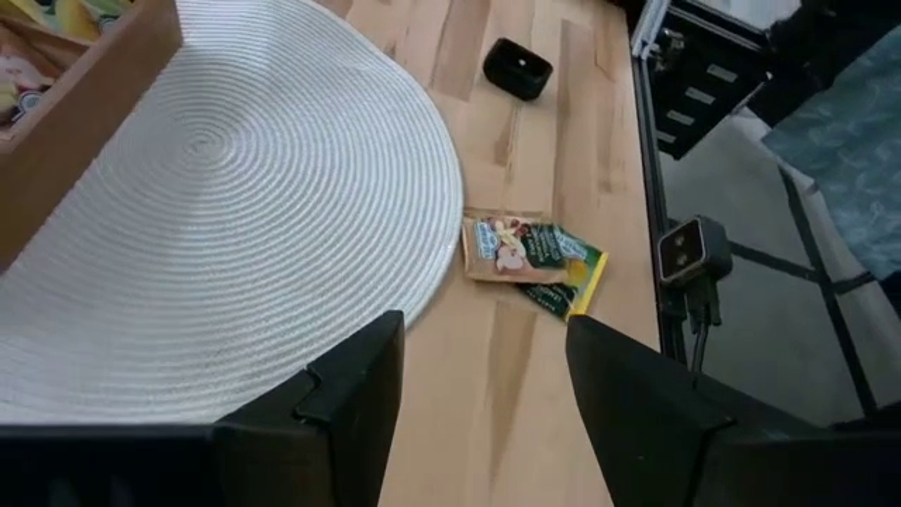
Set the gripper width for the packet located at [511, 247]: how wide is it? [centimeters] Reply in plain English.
The estimated width of the packet located at [511, 247] is 7.4 centimetres.
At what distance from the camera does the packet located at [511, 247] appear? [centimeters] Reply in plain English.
The packet located at [511, 247] is at a depth of 33.1 centimetres.
